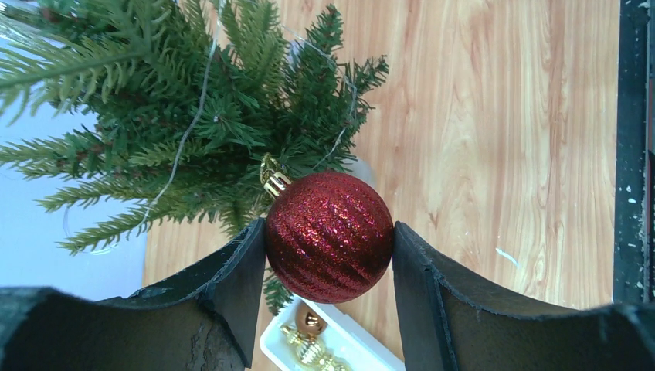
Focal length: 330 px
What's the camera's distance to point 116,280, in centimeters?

55.9 centimeters

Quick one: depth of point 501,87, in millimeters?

441 millimeters

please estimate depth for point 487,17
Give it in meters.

0.456 meters

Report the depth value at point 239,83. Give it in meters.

0.163 meters

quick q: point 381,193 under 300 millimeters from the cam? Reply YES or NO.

NO

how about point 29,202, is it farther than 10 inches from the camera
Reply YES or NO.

YES

